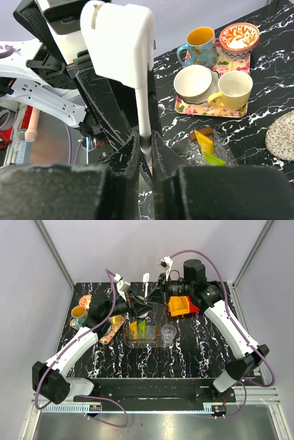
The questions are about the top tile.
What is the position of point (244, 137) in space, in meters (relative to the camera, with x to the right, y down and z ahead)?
(0.263, 0.068, 0.491)

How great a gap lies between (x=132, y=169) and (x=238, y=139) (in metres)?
0.484

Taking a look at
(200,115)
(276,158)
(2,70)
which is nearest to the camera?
(2,70)

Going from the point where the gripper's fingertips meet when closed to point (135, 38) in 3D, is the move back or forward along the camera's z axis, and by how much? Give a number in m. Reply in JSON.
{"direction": "back", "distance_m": 0.066}

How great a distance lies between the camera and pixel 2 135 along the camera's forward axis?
89.7cm

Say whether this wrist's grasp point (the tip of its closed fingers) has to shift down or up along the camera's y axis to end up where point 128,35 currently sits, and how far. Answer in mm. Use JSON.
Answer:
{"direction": "up", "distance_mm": 55}

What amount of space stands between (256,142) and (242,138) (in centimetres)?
3.5

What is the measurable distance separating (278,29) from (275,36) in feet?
0.103

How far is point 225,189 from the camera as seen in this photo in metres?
0.032

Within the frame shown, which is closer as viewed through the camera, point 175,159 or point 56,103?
point 175,159

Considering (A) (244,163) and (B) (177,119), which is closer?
(A) (244,163)

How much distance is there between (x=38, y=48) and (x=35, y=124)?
2.223 feet

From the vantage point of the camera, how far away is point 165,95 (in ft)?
2.135

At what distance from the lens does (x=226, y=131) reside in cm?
51.6

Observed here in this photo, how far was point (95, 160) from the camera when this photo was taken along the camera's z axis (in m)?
0.634

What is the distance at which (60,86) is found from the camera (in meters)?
0.282

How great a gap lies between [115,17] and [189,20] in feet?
2.326

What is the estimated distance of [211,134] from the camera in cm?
45.5

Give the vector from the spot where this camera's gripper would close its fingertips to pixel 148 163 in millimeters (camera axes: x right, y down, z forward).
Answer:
(2, 24, 5)

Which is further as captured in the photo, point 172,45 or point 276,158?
point 172,45

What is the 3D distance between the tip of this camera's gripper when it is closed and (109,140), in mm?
69

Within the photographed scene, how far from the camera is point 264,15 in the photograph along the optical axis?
0.650 m

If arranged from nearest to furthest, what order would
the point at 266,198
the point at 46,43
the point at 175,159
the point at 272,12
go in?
the point at 266,198 → the point at 175,159 → the point at 46,43 → the point at 272,12

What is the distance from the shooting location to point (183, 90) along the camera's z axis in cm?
54.5

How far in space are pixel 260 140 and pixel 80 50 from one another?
495mm

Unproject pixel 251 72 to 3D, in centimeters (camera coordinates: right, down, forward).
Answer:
(32.7, -12.7, 56.8)

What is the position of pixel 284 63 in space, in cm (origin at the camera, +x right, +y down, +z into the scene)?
(41.2, -14.6, 54.0)
